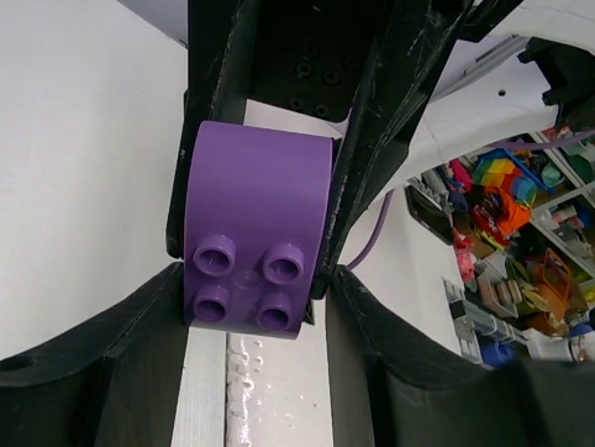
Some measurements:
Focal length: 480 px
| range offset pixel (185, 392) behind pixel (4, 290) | 0.08 meters |
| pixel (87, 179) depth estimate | 0.43 meters |
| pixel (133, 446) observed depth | 0.09 meters |
